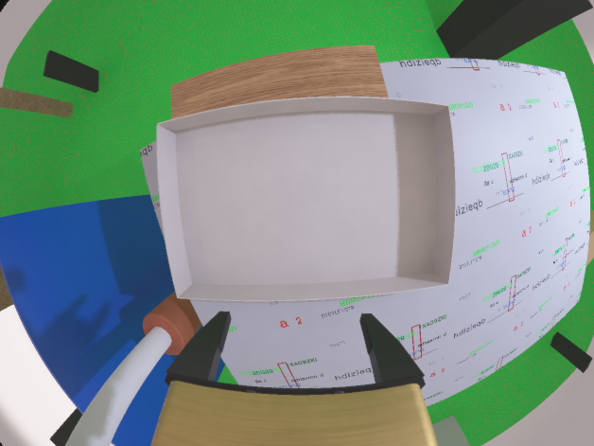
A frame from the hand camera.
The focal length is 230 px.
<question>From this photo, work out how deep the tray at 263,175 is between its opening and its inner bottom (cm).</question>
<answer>4.6</answer>
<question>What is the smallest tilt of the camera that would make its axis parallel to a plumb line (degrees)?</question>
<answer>10</answer>
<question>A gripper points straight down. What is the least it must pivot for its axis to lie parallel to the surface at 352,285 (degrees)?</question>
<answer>1</answer>
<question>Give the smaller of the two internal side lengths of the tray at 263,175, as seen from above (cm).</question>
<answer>22.7</answer>
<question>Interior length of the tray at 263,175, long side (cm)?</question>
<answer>36.2</answer>
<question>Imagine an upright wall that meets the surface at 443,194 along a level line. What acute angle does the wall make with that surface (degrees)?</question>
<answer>0</answer>
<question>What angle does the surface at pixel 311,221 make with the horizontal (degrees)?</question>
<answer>0</answer>
